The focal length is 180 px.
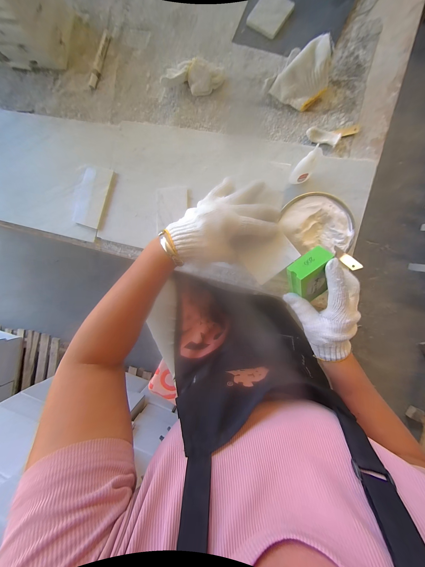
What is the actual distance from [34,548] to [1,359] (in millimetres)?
1671

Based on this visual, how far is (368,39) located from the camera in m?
0.39

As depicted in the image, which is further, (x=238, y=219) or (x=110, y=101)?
(x=110, y=101)

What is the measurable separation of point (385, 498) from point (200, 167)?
1.880ft

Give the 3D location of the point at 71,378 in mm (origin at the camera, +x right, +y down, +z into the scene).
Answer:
(-178, 119, 229)

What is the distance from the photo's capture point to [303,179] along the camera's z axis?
0.39 m

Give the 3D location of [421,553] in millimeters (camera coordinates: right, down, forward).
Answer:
(148, 191, 129)

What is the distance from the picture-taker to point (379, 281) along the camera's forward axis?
119.8 cm

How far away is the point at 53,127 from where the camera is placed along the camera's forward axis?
48.7cm

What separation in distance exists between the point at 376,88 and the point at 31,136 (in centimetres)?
84.5

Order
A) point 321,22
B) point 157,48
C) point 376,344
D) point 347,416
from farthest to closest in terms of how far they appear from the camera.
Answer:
point 376,344 > point 157,48 > point 321,22 > point 347,416

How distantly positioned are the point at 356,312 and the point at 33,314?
1.97 meters

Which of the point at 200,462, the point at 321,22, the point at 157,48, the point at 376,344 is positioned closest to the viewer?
the point at 200,462

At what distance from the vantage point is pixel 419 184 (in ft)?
3.38

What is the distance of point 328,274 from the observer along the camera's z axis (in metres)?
0.26

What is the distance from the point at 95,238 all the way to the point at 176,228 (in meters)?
0.36

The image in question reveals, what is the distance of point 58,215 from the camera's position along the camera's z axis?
1.635 ft

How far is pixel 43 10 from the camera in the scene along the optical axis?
16.67 inches

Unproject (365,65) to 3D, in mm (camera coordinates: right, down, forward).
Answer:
(329, -469, 393)

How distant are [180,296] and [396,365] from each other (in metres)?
1.50

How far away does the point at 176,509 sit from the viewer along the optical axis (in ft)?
0.53

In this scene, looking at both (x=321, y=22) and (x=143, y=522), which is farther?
(x=321, y=22)

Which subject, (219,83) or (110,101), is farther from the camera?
(110,101)
